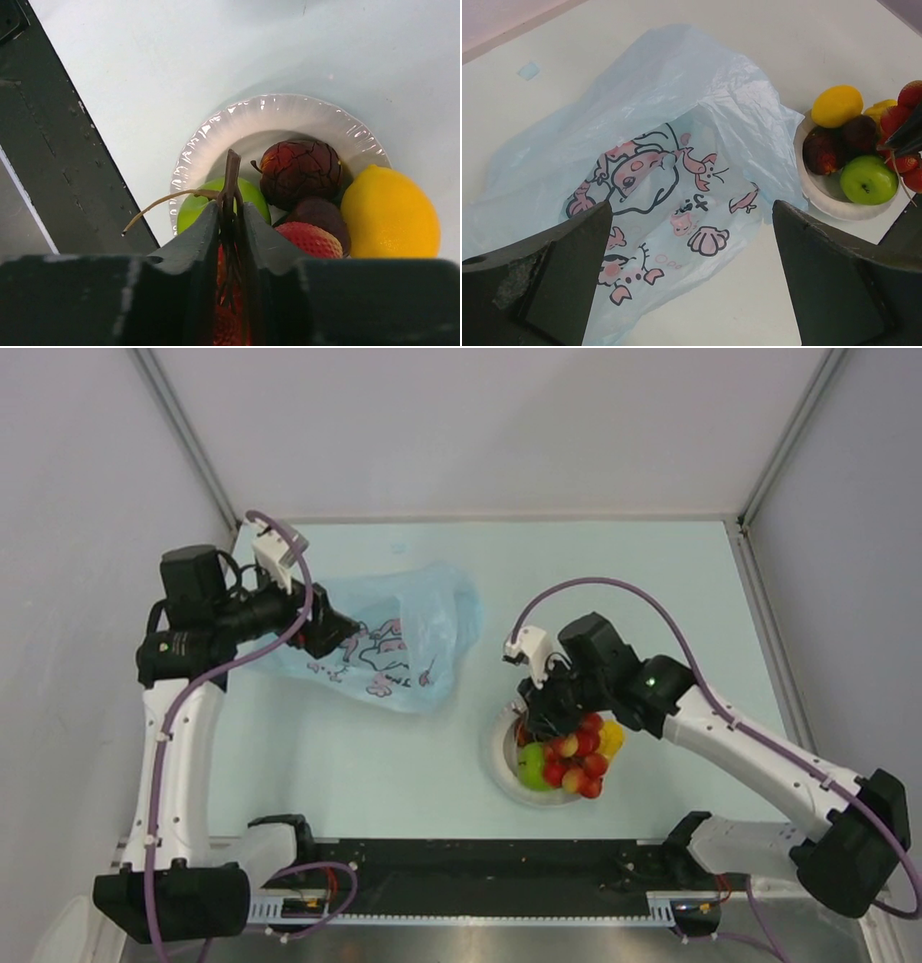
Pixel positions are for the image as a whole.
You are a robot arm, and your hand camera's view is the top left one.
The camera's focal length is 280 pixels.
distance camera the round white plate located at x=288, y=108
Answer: Approximately 25.0 cm.
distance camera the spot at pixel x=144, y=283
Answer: Approximately 4.0 cm.
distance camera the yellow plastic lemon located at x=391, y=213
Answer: Approximately 19.0 cm.
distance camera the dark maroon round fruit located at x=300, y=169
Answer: Approximately 22.0 cm.
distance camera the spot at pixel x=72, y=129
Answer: Approximately 32.4 cm.
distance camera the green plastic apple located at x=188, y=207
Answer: Approximately 23.0 cm.
